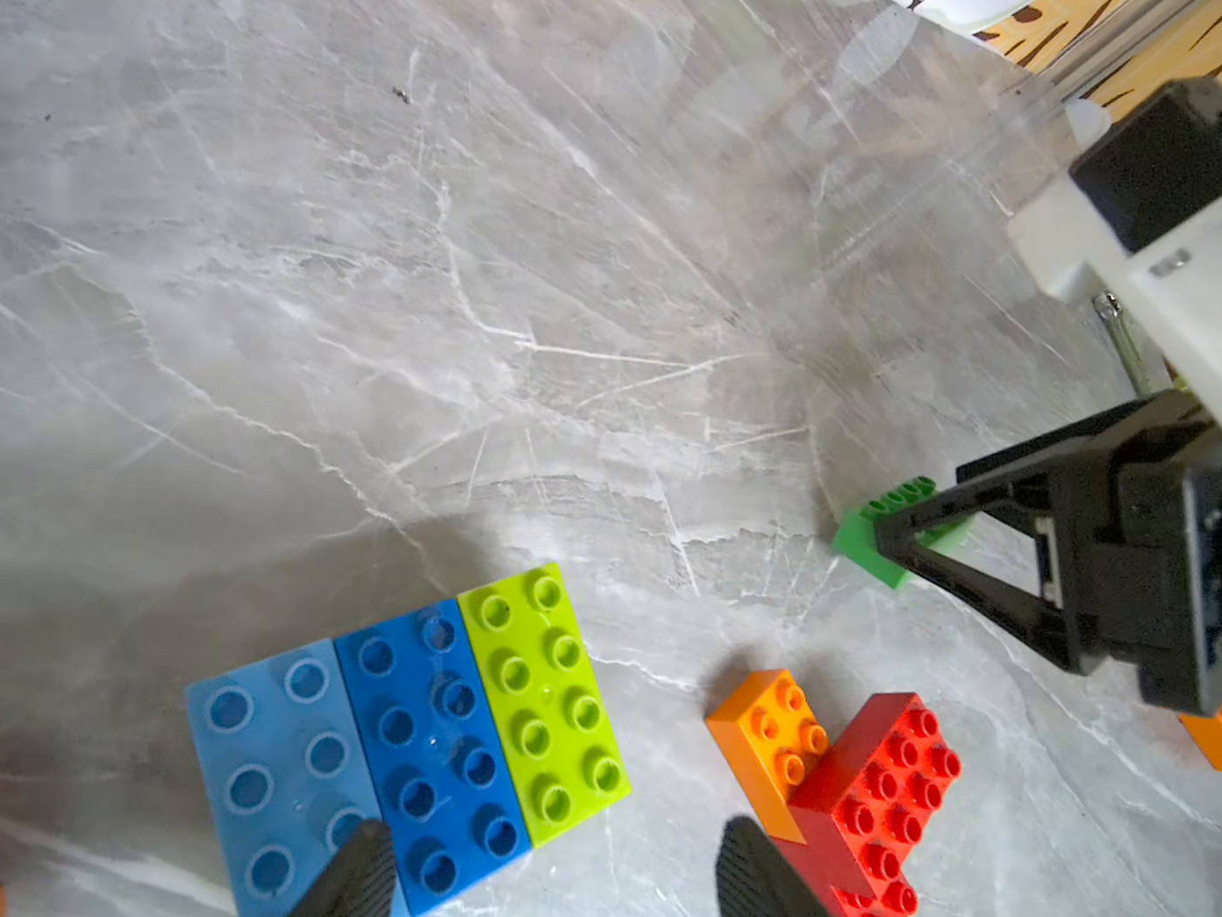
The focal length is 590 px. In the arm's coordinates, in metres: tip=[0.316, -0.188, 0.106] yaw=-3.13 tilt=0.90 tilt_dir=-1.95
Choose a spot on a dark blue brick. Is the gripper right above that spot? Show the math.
Dark blue brick: at (435, 748)
Where the gripper would land: (458, 817)
Gap right in the picture ~ -0.006 m
Gap up in the picture ~ 0.014 m
Picture right, in the arm's axes = (cos(yaw), sin(yaw)) = (cos(-3.13), sin(-3.13)) = (-1.000, -0.012)
Picture up, in the arm's axes = (-sin(yaw), cos(yaw)) = (0.012, -1.000)
Move = gap right * picture right + gap up * picture up = -0.006 * (-1.000, -0.012) + 0.014 * (0.012, -1.000) = (0.006, -0.014) m
Target = tip + move = (0.316, -0.188) + (0.006, -0.014) = (0.322, -0.202) m
Distance to move = sqrt(0.006**2 + (-0.014)**2) = 0.015 m
Lined up (within 0.02 m)? 0.015 < 0.02, so yes
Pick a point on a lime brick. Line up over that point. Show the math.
Lime brick: at (550, 702)
Where the gripper would land: (458, 817)
Gap right in the picture ~ 0.024 m
Gap up in the picture ~ 0.025 m
Picture right, in the arm's axes = (cos(yaw), sin(yaw)) = (cos(-3.13), sin(-3.13)) = (-1.000, -0.012)
Picture up, in the arm's axes = (-sin(yaw), cos(yaw)) = (0.012, -1.000)
Move = gap right * picture right + gap up * picture up = 0.024 * (-1.000, -0.012) + 0.025 * (0.012, -1.000) = (-0.024, -0.025) m
Target = tip + move = (0.316, -0.188) + (-0.024, -0.025) = (0.292, -0.213) m
Distance to move = sqrt((-0.024)**2 + (-0.025)**2) = 0.035 m
Lined up before the move (within 0.02 m)? 0.035 >= 0.02, so no
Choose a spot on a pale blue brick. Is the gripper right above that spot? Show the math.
Pale blue brick: at (271, 755)
Where the gripper would land: (458, 817)
Gap right in the picture ~ -0.043 m
Gap up in the picture ~ 0.013 m
Picture right, in the arm's axes = (cos(yaw), sin(yaw)) = (cos(-3.13), sin(-3.13)) = (-1.000, -0.012)
Picture up, in the arm's axes = (-sin(yaw), cos(yaw)) = (0.012, -1.000)
Move = gap right * picture right + gap up * picture up = -0.043 * (-1.000, -0.012) + 0.013 * (0.012, -1.000) = (0.043, -0.012) m
Target = tip + move = (0.316, -0.188) + (0.043, -0.012) = (0.359, -0.200) m
Distance to move = sqrt(0.043**2 + (-0.012)**2) = 0.045 m
Lined up (within 0.02 m)? 0.045 >= 0.02, so no
